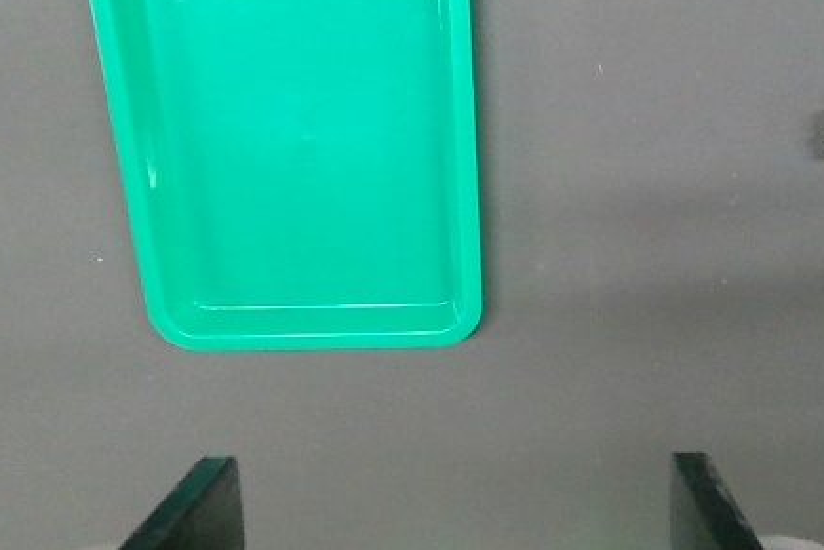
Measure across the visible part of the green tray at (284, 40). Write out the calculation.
Real span ≈ 26.1 cm
Edges: (115, 130), (472, 115)
Span in the image = √((472 − 115)² + (130 − 115)²) = 357 px
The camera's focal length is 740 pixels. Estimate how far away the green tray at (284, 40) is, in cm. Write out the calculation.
Distance from the camera = focal length × real span / span in the image = 740 × 26.1 / 357 = 54.1 cm
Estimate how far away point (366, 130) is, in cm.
55.8
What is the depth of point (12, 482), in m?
0.66
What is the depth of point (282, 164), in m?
0.57
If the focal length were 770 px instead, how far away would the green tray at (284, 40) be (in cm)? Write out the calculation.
Distance from the camera = focal length × real span / span in the image = 770 × 26.1 / 357 = 56.3 cm
